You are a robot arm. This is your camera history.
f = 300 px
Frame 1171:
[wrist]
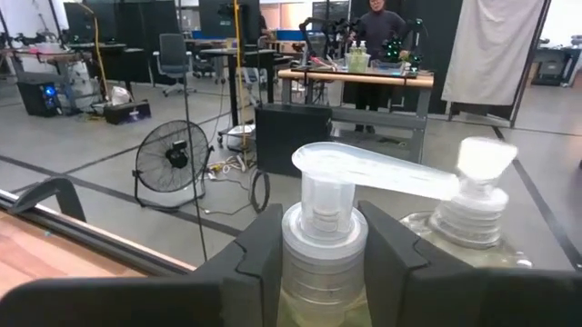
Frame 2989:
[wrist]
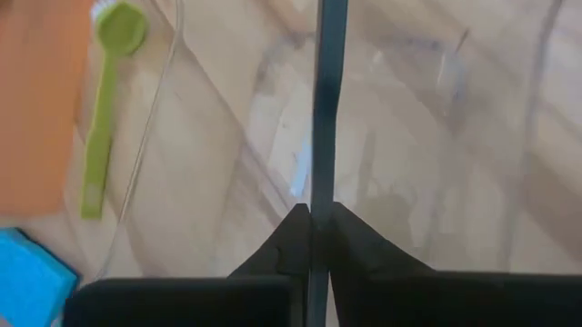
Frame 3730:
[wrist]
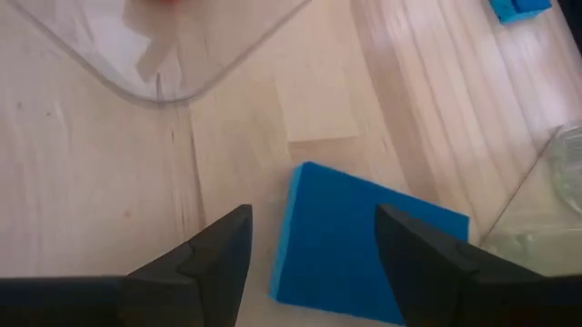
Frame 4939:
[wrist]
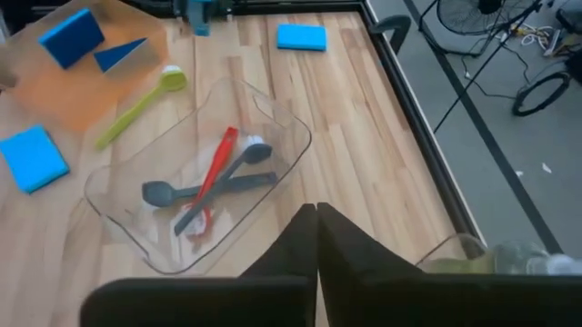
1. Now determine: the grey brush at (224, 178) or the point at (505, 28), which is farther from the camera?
The point at (505, 28).
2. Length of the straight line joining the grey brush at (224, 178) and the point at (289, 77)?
0.26 m.
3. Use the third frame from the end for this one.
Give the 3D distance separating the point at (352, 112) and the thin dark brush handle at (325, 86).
0.11 m.
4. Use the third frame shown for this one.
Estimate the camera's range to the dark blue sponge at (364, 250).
0.14 m.
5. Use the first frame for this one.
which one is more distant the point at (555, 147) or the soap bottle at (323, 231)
The point at (555, 147).
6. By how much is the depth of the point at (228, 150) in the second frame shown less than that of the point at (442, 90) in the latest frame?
1.54 m.
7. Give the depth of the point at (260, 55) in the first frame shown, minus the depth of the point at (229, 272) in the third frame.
2.59 m.
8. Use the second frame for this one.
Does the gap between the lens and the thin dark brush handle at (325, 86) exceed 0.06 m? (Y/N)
Y.
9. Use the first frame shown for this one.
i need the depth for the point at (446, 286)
0.05 m.
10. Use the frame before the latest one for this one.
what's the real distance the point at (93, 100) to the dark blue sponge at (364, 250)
0.14 m.
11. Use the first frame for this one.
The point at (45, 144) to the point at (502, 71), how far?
5.67 m.
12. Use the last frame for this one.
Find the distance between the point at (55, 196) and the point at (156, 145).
0.18 m.
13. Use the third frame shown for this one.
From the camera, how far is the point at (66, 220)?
0.11 m.
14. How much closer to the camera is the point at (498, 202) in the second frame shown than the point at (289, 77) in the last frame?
0.41 m.
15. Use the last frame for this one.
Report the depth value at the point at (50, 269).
0.39 m.
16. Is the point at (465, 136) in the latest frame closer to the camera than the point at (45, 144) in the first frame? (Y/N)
Y.
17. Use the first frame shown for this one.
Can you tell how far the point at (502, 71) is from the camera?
3.94 m.
